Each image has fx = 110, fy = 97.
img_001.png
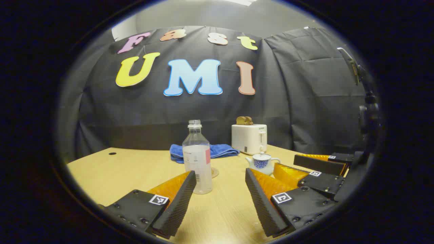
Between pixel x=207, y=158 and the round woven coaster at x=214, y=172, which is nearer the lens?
pixel x=207, y=158
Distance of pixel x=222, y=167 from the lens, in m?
0.372
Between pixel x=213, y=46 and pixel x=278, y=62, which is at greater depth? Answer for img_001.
pixel x=278, y=62
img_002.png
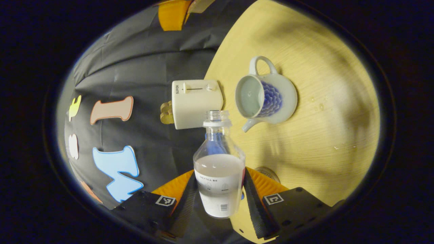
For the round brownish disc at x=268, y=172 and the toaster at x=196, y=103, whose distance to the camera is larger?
toaster
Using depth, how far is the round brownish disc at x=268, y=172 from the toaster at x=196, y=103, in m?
0.287
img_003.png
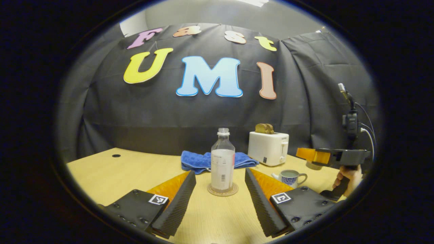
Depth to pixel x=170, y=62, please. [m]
0.592
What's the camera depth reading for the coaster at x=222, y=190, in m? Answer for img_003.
0.249
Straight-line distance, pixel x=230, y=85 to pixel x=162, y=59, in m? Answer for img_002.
0.488
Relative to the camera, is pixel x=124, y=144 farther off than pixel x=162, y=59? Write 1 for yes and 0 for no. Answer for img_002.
0
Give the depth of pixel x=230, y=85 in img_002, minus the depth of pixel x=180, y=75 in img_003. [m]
-0.247
